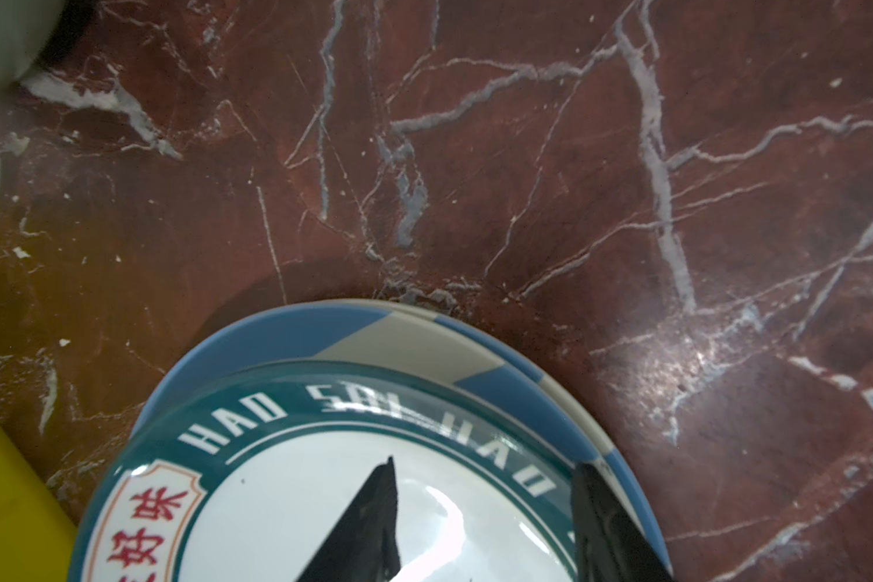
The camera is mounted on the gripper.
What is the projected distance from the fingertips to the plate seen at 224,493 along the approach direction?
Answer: About 2.4 cm
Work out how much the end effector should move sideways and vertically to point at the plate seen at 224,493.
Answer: Left: 8.5 cm, down: 3.8 cm
